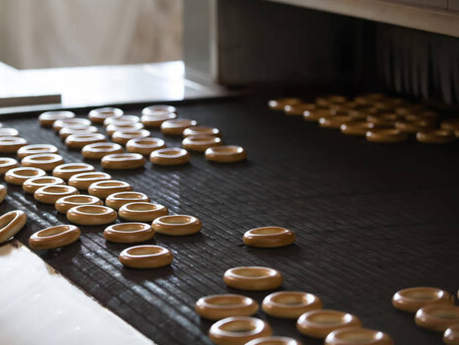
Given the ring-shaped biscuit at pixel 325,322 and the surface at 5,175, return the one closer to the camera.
the ring-shaped biscuit at pixel 325,322
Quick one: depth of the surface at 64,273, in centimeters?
158.1 cm
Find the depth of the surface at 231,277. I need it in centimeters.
152.0 cm
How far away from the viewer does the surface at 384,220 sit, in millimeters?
1745 mm
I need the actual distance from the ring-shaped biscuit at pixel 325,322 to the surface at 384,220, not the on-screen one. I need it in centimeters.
35.6 cm
